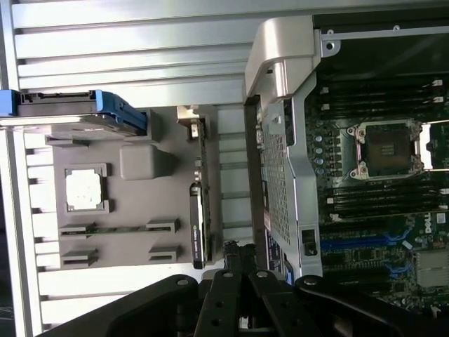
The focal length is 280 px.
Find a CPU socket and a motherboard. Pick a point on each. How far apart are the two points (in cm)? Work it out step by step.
CPU socket: at (387, 145), depth ~ 35.4 cm
Motherboard: at (377, 133), depth ~ 35.4 cm
Offset in the image plane ~ 2.1 cm
Depth offset = 35.4 - 35.4 = 0.0 cm
Straight-line distance = sqrt(offset in the image plane**2 + depth offset**2) = sqrt(2.1**2 + 0.0**2) = 2.1 cm
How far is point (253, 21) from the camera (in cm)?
36.6
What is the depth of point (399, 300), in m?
0.364
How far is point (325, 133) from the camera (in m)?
0.353
